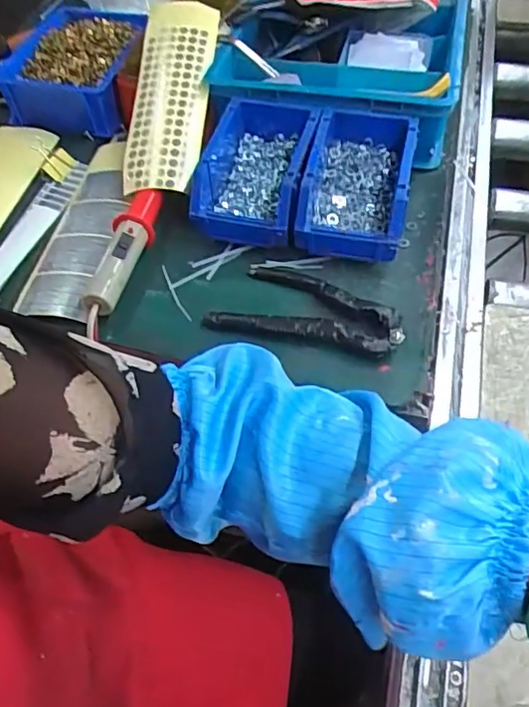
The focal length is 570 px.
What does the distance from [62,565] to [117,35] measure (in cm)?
65.4

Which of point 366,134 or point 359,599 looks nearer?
point 359,599

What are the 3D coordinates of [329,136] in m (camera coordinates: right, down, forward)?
(0.072, -0.240, 0.629)

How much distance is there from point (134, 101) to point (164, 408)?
492mm

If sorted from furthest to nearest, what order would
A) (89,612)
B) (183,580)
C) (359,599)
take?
1. (183,580)
2. (89,612)
3. (359,599)

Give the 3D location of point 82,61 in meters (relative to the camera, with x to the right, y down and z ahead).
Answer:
(-0.229, -0.366, 0.712)

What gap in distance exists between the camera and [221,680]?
1.765 feet

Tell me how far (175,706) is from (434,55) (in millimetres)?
764

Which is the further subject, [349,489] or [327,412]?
[327,412]

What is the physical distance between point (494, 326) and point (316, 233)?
0.194m

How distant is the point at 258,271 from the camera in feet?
1.874

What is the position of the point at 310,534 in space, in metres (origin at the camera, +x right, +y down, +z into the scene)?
(0.022, 0.085, 0.267)

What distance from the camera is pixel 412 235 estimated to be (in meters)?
0.606

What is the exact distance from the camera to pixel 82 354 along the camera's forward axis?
275mm

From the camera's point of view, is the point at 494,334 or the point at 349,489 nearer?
the point at 349,489

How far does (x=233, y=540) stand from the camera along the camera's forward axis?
880 millimetres

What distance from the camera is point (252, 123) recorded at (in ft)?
2.075

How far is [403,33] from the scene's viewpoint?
748 mm

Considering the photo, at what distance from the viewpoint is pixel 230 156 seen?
2.104ft

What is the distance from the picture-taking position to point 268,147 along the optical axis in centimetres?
64.1

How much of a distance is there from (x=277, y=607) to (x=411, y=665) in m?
0.236

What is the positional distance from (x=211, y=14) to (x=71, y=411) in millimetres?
613

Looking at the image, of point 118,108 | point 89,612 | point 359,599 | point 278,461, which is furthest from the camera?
point 118,108
